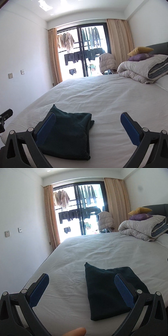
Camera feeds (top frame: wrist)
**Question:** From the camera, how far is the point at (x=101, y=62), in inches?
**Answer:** 91.5 inches

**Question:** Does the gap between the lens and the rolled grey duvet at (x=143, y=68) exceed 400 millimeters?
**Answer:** Yes

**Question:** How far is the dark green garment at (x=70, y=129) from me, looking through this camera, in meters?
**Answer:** 0.305 meters

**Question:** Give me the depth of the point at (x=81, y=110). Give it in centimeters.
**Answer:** 48.7 centimeters

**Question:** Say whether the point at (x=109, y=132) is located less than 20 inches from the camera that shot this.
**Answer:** Yes

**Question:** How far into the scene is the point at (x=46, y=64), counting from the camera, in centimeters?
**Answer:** 230.4 centimeters

